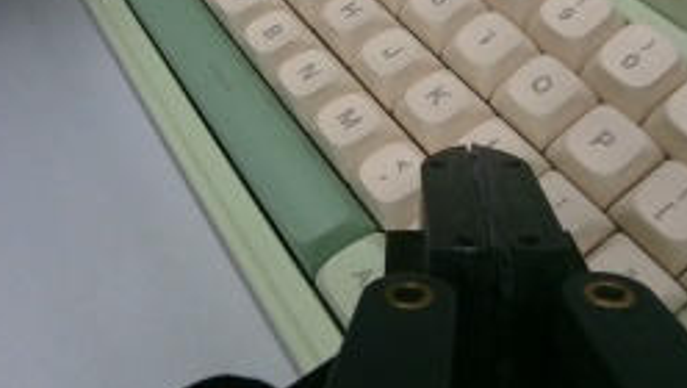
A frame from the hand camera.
Prompt: Estimate the true distance between the keyboard @ (524, 4) and the surface at (644, 309). Answer in m.
Response: roughly 0.098 meters

Prompt: In this picture, how far from the camera is the keyboard @ (524, 4)? Answer in m.
Response: Somewhere near 0.139 meters.

Prompt: Let me check the distance from the surface at (458, 106) to the surface at (355, 256). Answer in m.
Response: Estimated: 0.040 meters.

Prompt: Compare the depth of the surface at (170, 270) and the surface at (319, 270); which is closer to the camera?
Response: The surface at (319, 270), I think.

Prompt: Guess how far the surface at (355, 256) is from the lens. Answer in m.
Response: The surface at (355, 256) sits about 0.124 meters away.

Prompt: At what distance from the camera does the surface at (649, 231) appear? Answer in m.
Response: That's 0.109 meters.

Prompt: i need the depth for the surface at (644, 309)
Answer in m.
Response: It's 0.061 meters away.

